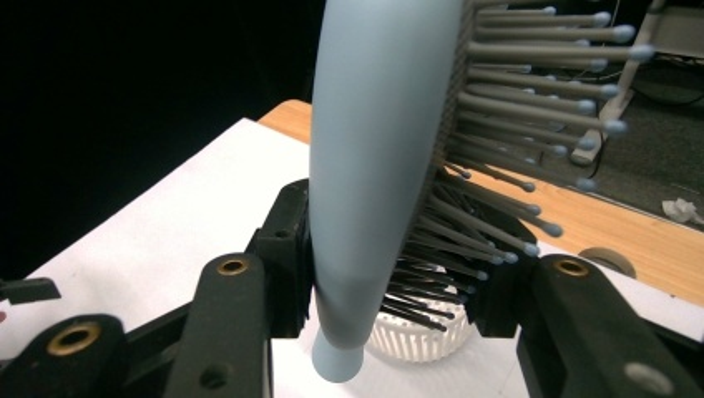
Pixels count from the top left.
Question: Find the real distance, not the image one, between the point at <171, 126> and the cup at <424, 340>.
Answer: 116.6 cm.

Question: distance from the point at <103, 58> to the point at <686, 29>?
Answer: 175.5 cm.

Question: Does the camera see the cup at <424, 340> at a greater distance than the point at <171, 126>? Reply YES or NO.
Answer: NO.

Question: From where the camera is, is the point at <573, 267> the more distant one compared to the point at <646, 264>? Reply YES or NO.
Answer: NO.

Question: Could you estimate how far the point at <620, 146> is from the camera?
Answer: 130.3 cm.

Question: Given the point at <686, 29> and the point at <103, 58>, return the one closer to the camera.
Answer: The point at <103, 58>.

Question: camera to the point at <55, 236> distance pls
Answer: 102.3 cm.

